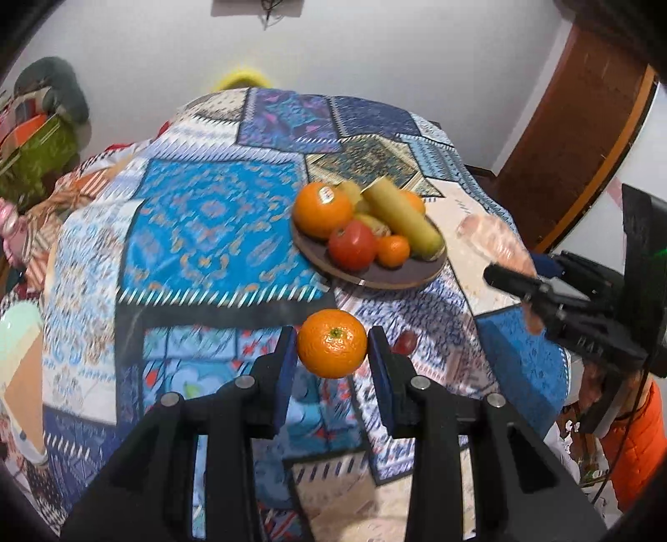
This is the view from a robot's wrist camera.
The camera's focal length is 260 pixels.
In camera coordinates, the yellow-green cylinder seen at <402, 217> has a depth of 0.267 meters.
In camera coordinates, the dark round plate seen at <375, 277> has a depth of 0.259 meters.
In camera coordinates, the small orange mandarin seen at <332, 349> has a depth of 0.106 meters.
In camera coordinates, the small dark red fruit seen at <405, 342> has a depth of 0.227 meters.
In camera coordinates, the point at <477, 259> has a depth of 0.338 meters.
